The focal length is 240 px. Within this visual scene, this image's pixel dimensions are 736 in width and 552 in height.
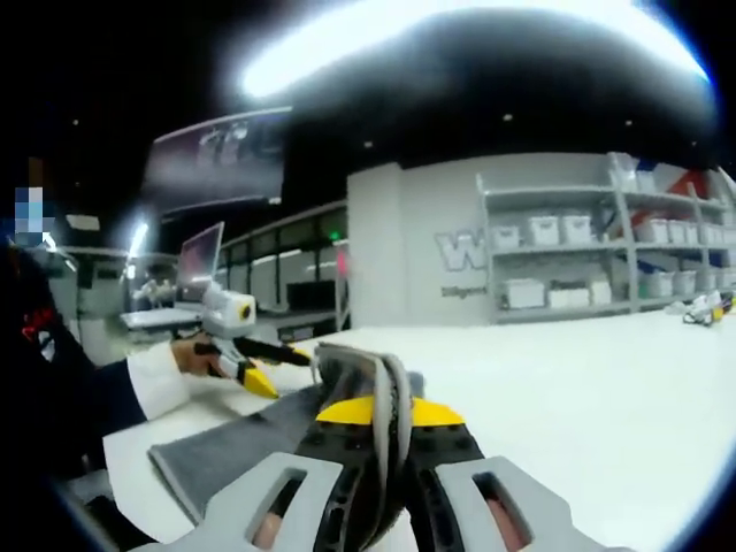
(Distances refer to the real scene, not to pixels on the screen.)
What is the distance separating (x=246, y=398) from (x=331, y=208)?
399.9 centimetres

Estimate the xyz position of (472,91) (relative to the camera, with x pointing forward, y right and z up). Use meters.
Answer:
(1.665, 0.845, 1.860)

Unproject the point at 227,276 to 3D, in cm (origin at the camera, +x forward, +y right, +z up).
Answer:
(518.2, -385.5, 25.2)

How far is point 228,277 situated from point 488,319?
18.544 feet

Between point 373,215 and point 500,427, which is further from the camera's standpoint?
point 373,215

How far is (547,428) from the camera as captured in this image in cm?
19.5

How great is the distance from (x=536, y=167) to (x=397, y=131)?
175.2cm

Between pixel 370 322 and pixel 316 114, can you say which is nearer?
pixel 316 114

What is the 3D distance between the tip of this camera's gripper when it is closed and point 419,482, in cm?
6.9

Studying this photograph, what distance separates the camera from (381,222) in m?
2.882

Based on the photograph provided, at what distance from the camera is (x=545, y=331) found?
723 mm

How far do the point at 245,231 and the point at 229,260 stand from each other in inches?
37.18

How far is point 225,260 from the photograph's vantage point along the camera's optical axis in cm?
524.0

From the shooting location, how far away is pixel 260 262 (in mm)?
4692

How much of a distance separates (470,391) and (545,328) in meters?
0.647

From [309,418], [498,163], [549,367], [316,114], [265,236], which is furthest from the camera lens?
[265,236]

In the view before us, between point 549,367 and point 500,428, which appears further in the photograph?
point 549,367

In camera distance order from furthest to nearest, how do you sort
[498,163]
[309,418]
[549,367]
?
1. [498,163]
2. [549,367]
3. [309,418]

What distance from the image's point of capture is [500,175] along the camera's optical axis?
2.509m

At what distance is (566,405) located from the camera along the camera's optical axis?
230mm

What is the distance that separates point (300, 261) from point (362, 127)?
8.717 feet

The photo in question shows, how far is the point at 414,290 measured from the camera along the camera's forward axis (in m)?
2.902

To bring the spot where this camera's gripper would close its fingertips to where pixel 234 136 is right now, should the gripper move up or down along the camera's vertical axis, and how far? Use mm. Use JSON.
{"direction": "up", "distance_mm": 526}

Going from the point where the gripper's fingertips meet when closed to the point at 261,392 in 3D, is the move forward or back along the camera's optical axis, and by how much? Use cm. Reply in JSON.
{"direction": "forward", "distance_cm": 11.1}

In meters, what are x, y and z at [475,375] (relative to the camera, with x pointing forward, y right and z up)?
(0.422, 0.175, -0.169)

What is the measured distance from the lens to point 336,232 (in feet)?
12.995

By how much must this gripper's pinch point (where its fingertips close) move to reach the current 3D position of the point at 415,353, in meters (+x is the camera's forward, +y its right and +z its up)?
(0.507, 0.076, -0.123)
